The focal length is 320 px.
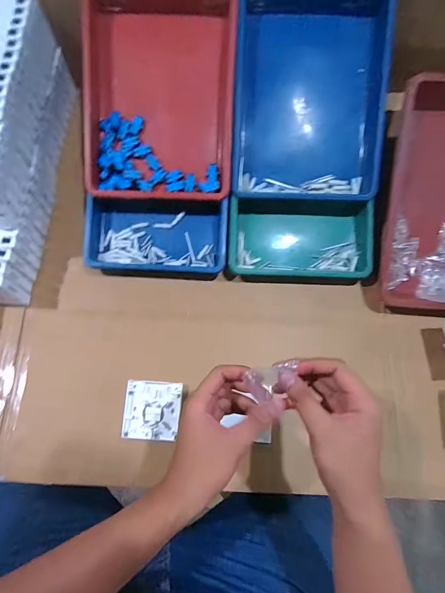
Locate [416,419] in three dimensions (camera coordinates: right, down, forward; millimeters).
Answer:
(300, 192, 510)

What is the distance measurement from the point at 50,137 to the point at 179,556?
0.716 metres

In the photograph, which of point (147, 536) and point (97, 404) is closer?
point (147, 536)

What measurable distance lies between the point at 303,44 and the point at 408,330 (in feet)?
1.636

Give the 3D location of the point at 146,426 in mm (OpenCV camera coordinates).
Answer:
(-118, 201, 475)

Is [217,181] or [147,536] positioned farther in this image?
[217,181]

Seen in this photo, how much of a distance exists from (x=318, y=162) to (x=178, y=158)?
0.801 ft

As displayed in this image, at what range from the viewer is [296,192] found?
0.577 m

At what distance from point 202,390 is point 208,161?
408 mm

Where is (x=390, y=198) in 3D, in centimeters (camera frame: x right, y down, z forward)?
(26.6, -15.2, 55.2)

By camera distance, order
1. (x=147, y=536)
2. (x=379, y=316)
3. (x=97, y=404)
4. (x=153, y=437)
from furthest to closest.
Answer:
(x=379, y=316) → (x=97, y=404) → (x=153, y=437) → (x=147, y=536)

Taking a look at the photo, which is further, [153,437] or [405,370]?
[405,370]

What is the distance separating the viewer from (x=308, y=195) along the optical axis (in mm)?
578

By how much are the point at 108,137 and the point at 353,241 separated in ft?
1.501

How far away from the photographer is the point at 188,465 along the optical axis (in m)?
0.297

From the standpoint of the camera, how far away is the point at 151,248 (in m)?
0.577

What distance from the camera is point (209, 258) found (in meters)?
0.581

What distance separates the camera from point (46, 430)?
1.571 feet

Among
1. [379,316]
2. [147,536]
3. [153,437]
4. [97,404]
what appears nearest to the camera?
[147,536]

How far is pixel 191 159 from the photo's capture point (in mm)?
573

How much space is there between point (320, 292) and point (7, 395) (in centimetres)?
57.0

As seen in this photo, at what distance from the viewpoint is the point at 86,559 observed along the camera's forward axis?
274 mm

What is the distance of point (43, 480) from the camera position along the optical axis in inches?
17.44
